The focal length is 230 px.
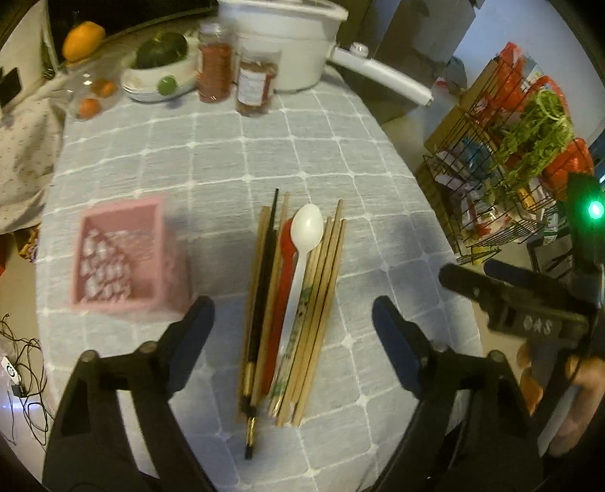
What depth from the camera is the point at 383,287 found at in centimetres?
25.2

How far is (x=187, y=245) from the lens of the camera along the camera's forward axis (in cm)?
23.0

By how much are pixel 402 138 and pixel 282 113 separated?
0.824 meters

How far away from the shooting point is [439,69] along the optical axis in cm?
73.9

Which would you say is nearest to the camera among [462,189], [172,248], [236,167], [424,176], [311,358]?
[172,248]

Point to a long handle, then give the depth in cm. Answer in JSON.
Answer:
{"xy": [382, 73], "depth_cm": 31.5}

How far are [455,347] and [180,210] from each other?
390 millimetres

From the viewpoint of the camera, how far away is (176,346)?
72mm

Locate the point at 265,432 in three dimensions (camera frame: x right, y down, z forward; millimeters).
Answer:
(-26, 185, 165)

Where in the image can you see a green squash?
(161, 52)

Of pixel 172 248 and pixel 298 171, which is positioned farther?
pixel 298 171

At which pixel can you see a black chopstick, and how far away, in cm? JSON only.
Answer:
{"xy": [263, 288], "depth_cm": 22.4}

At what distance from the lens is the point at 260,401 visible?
0.177 meters

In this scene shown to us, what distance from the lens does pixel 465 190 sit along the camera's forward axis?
16.50 inches

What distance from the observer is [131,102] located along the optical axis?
0.297 m

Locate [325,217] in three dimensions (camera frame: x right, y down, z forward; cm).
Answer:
(4.0, -2.6, 27.8)

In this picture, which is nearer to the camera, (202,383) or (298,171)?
(202,383)

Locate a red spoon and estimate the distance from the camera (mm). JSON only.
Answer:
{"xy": [282, 288], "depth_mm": 223}

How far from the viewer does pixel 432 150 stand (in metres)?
0.920

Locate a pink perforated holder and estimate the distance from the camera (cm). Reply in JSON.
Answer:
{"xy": [121, 257], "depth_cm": 17.7}

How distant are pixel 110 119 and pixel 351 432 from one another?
57.1cm

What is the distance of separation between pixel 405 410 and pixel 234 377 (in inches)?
7.70

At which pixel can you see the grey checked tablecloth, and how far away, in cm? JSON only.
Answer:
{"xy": [227, 159], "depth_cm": 28.5}
